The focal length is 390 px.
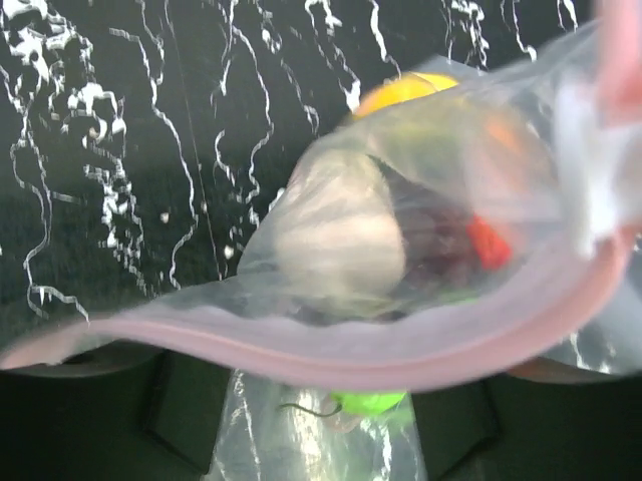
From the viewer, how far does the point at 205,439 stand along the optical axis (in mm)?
101

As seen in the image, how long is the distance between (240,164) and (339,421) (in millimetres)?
193

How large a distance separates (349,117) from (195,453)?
265mm

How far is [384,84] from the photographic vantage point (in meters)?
0.316

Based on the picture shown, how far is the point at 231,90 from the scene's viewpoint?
0.956ft

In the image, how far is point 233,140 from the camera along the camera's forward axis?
0.936 feet

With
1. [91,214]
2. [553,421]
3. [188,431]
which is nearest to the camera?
[553,421]

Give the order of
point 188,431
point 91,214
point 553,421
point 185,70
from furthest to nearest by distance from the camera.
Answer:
point 185,70, point 91,214, point 188,431, point 553,421

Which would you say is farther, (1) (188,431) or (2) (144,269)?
(2) (144,269)

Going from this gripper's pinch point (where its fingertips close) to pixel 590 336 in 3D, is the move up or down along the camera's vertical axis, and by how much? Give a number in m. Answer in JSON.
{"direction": "down", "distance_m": 0.055}

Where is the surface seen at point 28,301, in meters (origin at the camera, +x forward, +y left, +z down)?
(0.243, 0.184, 0.036)

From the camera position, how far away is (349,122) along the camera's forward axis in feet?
0.990

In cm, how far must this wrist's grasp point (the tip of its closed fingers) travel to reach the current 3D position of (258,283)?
10.7

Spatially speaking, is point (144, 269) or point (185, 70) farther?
point (185, 70)

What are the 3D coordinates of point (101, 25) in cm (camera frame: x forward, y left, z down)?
(28.3, 16.1, -16.0)

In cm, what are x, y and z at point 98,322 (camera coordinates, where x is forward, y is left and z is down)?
(24.8, 14.3, 5.0)

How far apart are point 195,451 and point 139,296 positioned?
18.6 centimetres

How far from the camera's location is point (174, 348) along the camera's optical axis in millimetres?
84

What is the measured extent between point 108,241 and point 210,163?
8.5cm

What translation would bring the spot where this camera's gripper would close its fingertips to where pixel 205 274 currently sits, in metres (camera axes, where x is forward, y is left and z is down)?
(0.116, 0.078, 0.001)

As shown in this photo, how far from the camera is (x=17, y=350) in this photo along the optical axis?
0.776 feet

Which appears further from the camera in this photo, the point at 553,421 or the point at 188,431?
the point at 188,431

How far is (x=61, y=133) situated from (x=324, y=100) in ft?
0.615

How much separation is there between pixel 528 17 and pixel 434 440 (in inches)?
15.81

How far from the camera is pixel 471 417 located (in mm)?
70

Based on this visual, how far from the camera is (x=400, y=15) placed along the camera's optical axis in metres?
0.331

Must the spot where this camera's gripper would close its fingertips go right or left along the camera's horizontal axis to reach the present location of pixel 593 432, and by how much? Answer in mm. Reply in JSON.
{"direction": "right", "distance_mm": 33}
